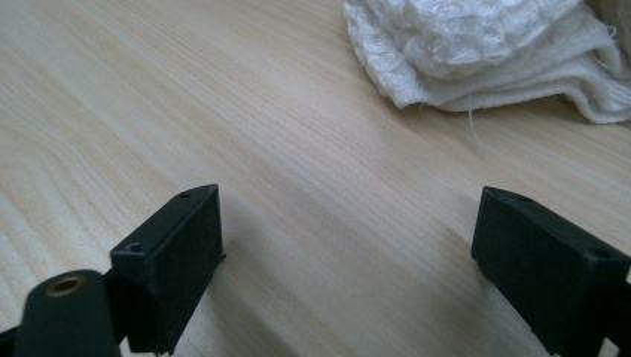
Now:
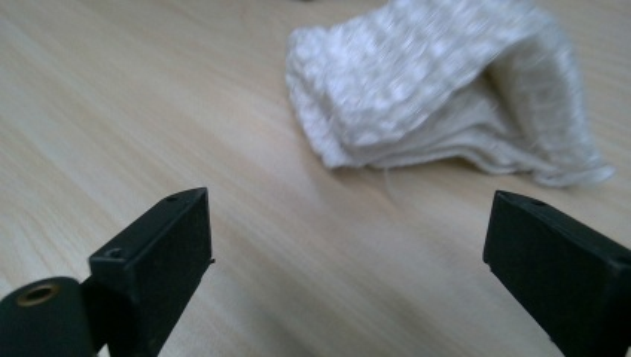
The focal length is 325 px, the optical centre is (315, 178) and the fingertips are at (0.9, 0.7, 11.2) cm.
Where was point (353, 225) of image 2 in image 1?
[427, 176]
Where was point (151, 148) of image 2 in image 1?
[186, 86]
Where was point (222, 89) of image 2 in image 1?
[266, 28]
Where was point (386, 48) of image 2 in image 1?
out of view
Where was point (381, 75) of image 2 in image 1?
out of view
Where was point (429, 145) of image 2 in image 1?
[529, 77]
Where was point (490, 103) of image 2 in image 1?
[607, 28]
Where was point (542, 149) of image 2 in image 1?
out of view
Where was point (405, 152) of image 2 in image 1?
[497, 87]
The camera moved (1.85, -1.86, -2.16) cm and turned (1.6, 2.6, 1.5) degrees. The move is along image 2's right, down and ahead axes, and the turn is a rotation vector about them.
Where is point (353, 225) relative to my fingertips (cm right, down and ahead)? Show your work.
In image 1: (427, 176)
Lens distortion: small
With the camera's turn undone = (427, 176) rotated by (-1.6, -2.6, -1.5) degrees = (411, 182)
Shift in x = 411 - 353 = 58 px
Pixels from centre = 411 - 315 = 96 px
Depth = (focal length × move right - pixels from centre × move ahead) / shift = (325 × 1.85 - 96 × (-2.16)) / 58 = (601.25 - (-207.36)) / 58 = 808.61 / 58 = 13.9 cm
Right of the camera = (x - centre x) × depth / focal length = (353 - 315) × 13.9 / 325 = 1.6 cm
Down from the camera = (y - centre y) × depth / focal length = (225 - 178) × 13.9 / 325 = 2.0 cm
Offset = (right, down, depth) - fingertips = (1.6, 2.0, 13.9) - (0.9, 0.7, 11.2) = (0.7, 1.3, 2.7) cm
Between the fingers? no
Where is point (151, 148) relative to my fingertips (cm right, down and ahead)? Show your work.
In image 1: (186, 86)
Lens distortion: small
With the camera's turn undone = (186, 86) rotated by (-1.6, -2.6, -1.5) degrees = (167, 98)
Shift in y = 98 - 148 = -50 px
Pixels from centre = 98 - 178 = -80 px
Depth = (focal length × move down - pixels from centre × move ahead) / shift = (325 × (-1.86) - (-80) × (-2.16)) / (-50) = (-604.5 - 172.8) / (-50) = -777.3 / (-50) = 15.5 cm
Right of the camera = (x - centre x) × depth / focal length = (151 - 315) × 15.5 / 325 = -7.8 cm
Down from the camera = (y - centre y) × depth / focal length = (148 - 178) × 15.5 / 325 = -1.4 cm
Offset = (right, down, depth) - fingertips = (-7.8, -1.4, 15.5) - (0.9, 0.7, 11.2) = (-8.7, -2.1, 4.3) cm
Between the fingers? no
